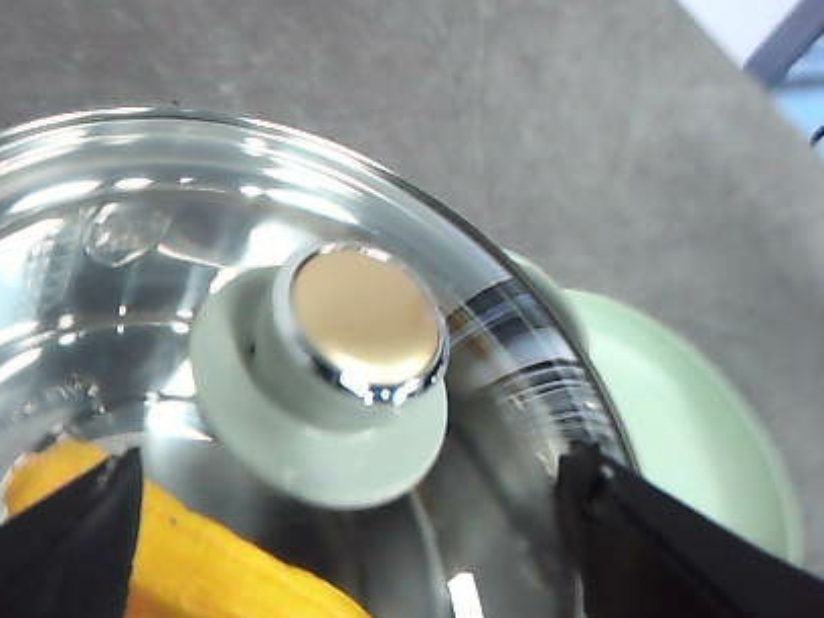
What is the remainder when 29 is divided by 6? The remainder is 5.
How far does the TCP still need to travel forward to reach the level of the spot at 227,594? About 100 millimeters
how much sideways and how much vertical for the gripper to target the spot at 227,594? Left by 35 millimeters, down by 101 millimeters
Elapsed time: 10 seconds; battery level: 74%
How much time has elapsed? 10 seconds
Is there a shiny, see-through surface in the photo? Yes, there is a clear, shiny lid in view.
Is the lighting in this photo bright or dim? Bright, with shiny reflections
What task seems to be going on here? A gripper seems to be handling a yellow object near a clear lid with a knob.
